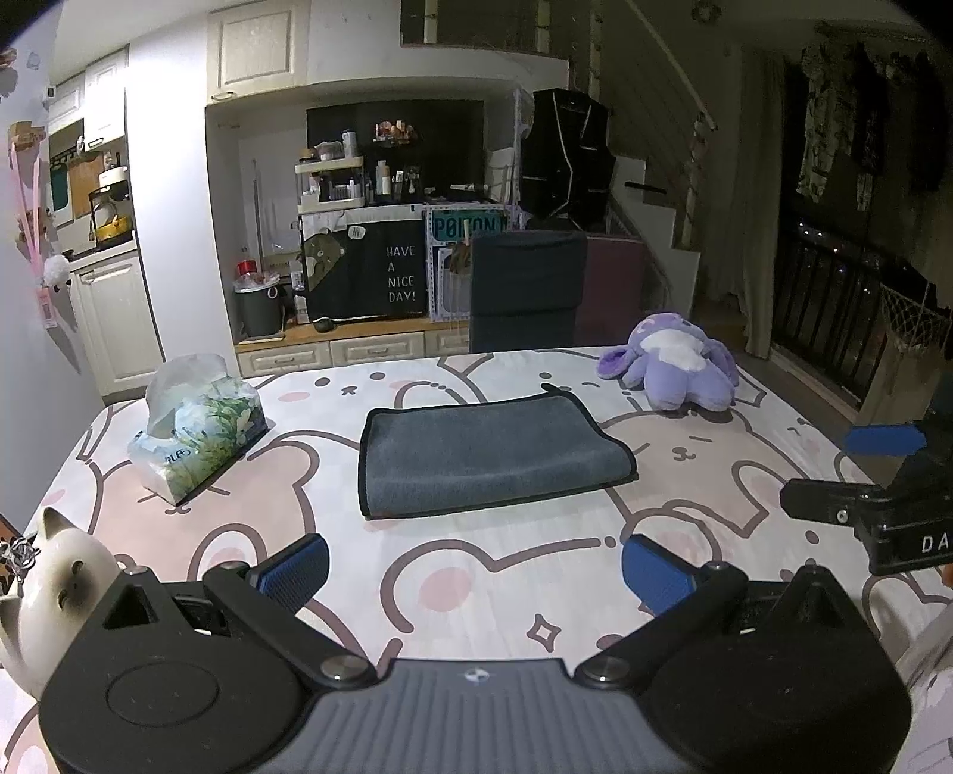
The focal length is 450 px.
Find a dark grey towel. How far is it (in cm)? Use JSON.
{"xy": [432, 461], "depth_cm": 48.6}
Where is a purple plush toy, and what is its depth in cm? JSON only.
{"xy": [670, 353], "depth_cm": 61.5}
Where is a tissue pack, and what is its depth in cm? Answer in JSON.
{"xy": [206, 415], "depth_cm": 44.9}
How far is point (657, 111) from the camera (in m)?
1.739
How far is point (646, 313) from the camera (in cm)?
239.4
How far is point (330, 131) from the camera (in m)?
1.846
